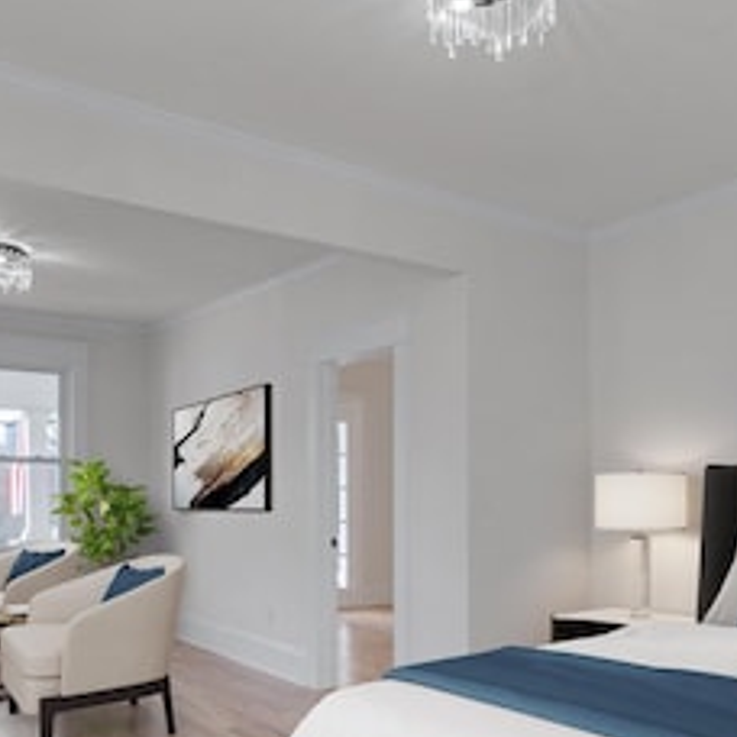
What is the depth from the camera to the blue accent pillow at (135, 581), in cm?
452.0
